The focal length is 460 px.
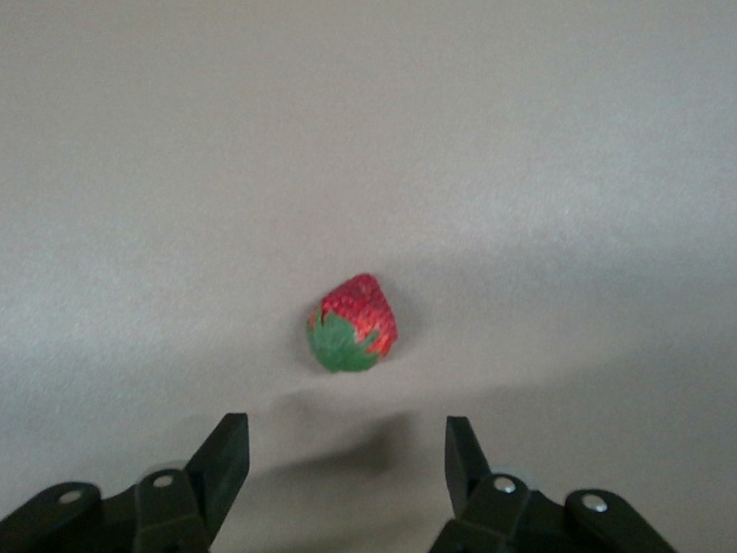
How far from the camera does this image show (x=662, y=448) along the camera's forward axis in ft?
0.612

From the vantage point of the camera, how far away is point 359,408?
0.589 feet

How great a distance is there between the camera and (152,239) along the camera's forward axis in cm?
17.7

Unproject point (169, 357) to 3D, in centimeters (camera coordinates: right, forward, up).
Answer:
(-7.6, 17.5, -3.1)

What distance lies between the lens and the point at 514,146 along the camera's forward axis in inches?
7.43

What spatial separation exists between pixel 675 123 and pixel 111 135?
23.4cm

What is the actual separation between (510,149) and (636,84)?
0.064 metres

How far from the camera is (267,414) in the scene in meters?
0.177

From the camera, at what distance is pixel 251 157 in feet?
0.595

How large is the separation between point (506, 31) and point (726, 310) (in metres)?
0.152

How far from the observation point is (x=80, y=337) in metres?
0.174

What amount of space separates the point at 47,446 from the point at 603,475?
0.218m

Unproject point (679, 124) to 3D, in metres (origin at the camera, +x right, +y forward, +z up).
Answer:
(0.135, 0.194, 0.066)

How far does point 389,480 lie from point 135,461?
0.320ft

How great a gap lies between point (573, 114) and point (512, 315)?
0.292 ft

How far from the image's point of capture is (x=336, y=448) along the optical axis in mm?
178

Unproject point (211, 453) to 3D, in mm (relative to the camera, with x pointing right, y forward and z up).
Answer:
(-44, 128, -49)

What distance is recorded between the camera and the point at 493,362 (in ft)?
0.602
